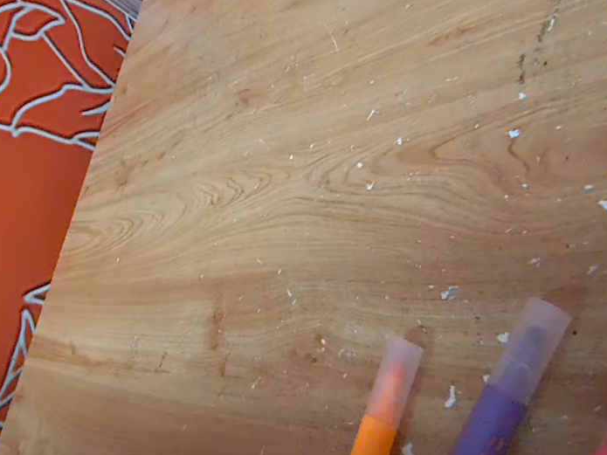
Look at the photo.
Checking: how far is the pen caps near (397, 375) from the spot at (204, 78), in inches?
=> 13.9 in
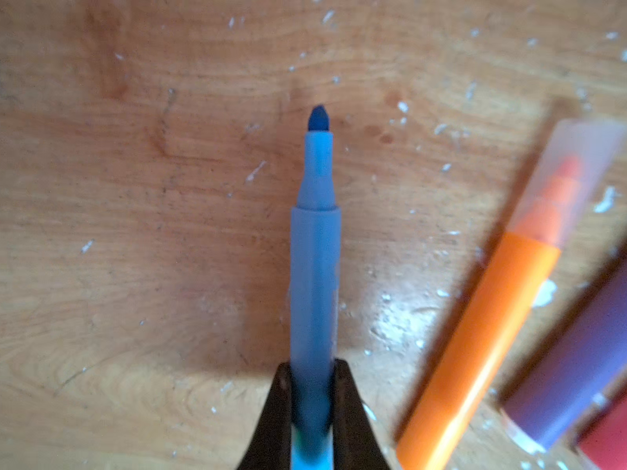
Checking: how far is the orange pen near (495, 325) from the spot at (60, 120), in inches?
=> 6.2 in
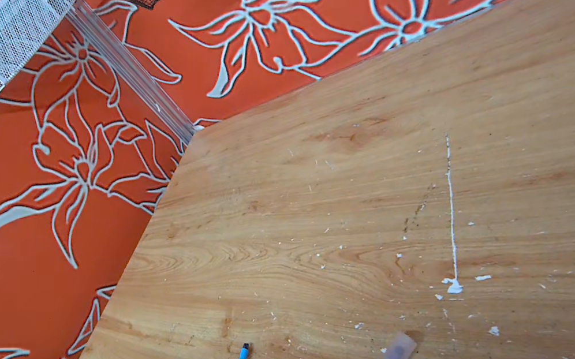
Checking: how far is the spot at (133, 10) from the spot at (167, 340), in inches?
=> 22.9 in
